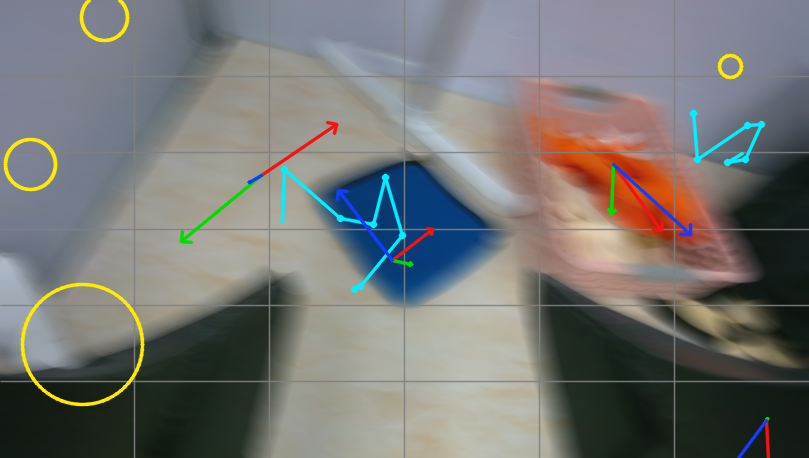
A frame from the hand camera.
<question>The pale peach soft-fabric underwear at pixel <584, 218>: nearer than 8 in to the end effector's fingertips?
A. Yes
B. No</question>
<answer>B. No</answer>
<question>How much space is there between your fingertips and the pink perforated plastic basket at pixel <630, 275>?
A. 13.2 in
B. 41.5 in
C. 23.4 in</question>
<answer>A. 13.2 in</answer>
